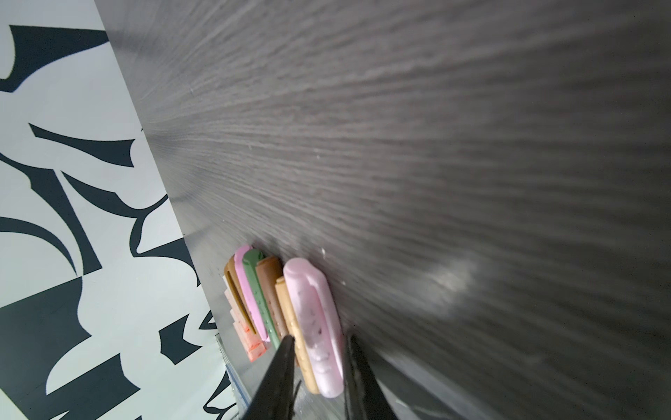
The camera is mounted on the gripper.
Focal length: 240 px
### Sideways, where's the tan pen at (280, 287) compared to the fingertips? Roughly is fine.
Left by 2 centimeters.

